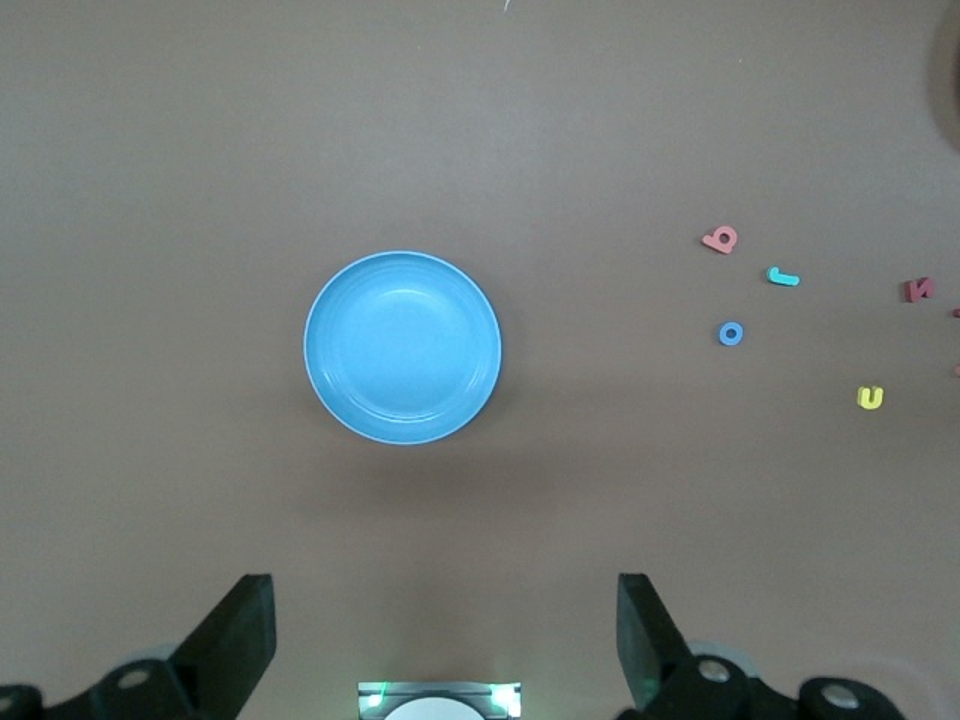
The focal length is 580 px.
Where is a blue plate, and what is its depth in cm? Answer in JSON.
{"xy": [401, 338], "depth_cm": 60.2}
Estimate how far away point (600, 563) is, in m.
0.67
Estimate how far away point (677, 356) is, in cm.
61.8
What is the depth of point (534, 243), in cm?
59.0
